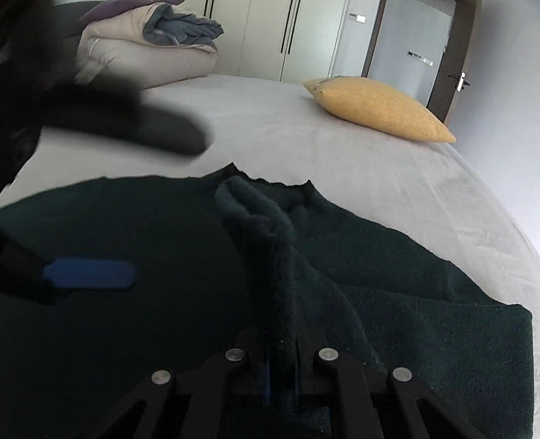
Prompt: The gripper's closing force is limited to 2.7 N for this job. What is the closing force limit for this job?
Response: 2.7 N

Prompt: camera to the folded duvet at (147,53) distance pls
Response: 758 millimetres

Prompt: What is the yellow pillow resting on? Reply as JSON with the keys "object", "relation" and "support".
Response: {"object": "yellow pillow", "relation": "on", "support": "bed"}

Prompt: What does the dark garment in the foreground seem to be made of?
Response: It seems to be made of soft fabric.

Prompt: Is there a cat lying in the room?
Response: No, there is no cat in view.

